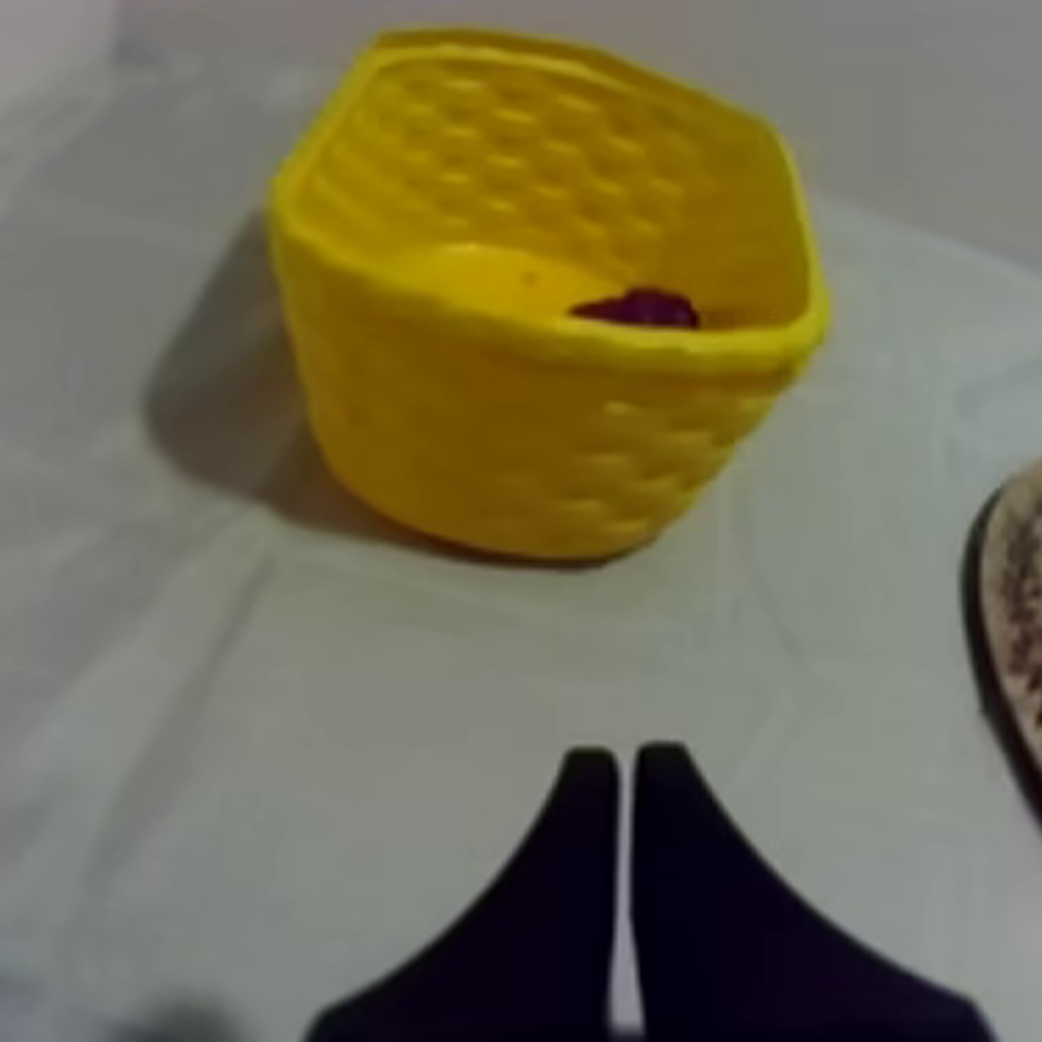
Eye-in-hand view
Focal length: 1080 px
width of the yellow latticed plastic basket at x=502, y=417, in centimetres? 17.9
For this image, determine the depth of the yellow latticed plastic basket at x=502, y=417. Report lengths in centimetres. 33.3
